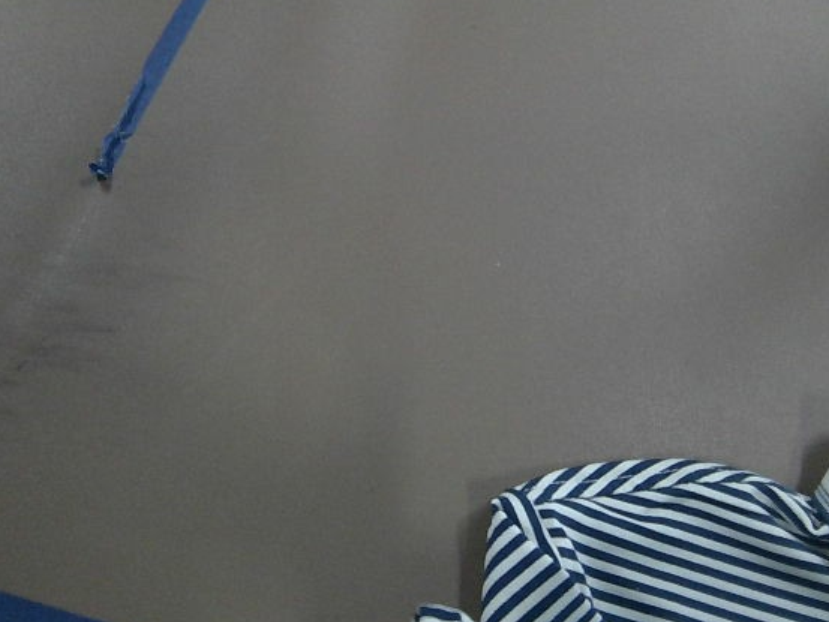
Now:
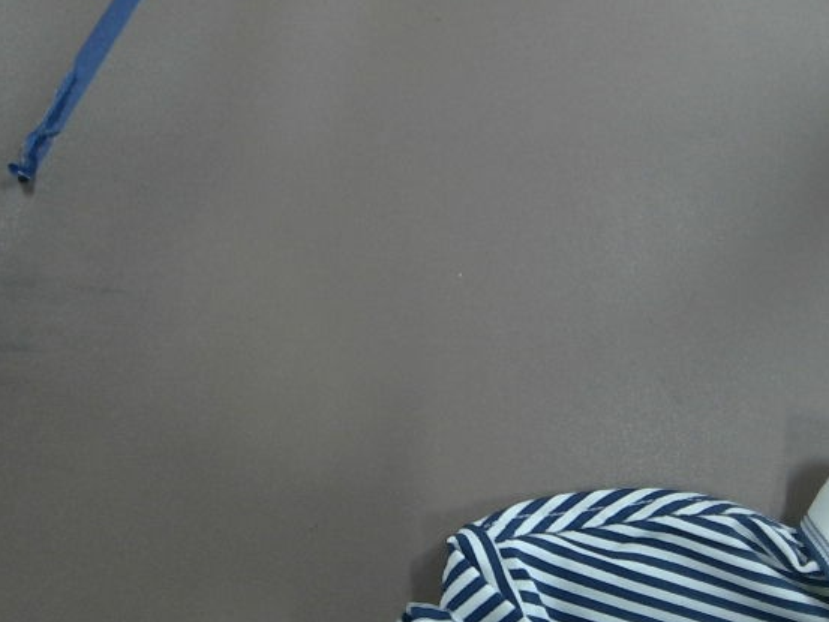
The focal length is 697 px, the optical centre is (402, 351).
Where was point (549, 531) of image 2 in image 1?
[583, 496]
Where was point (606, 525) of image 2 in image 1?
[635, 491]
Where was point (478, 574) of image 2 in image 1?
[520, 531]
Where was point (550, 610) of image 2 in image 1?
[585, 566]
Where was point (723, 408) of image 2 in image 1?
[742, 387]
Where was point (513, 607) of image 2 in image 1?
[552, 560]
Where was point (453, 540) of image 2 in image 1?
[496, 501]
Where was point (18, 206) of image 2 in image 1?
[98, 202]
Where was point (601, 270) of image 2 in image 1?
[629, 260]
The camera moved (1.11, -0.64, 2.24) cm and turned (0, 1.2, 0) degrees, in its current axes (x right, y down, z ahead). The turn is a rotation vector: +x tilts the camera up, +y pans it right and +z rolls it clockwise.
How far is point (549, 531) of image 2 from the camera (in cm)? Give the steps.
Same point in image 1: (583, 496)
Lens distortion: small
With the camera's turn undone = (583, 496) rotated by (0, -1.2, 0) degrees = (567, 495)
Parallax in y = 495 - 531 = -36 px
Pixels from centre = 495 - 351 = 144 px
Depth = (focal length * move down - pixels from centre * move ahead) / parallax = (697 * (-0.64) - 144 * 2.24) / (-36) = (-446.08 - 322.56) / (-36) = -768.64 / (-36) = 21.4 cm
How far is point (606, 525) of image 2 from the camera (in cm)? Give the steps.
Same point in image 1: (635, 491)
Lens distortion: small
With the camera's turn undone = (635, 491) rotated by (0, -1.2, 0) degrees = (619, 490)
Parallax in y = 490 - 525 = -35 px
Pixels from centre = 490 - 351 = 139 px
Depth = (focal length * move down - pixels from centre * move ahead) / parallax = (697 * (-0.64) - 139 * 2.24) / (-35) = (-446.08 - 311.36) / (-35) = -757.44 / (-35) = 21.6 cm
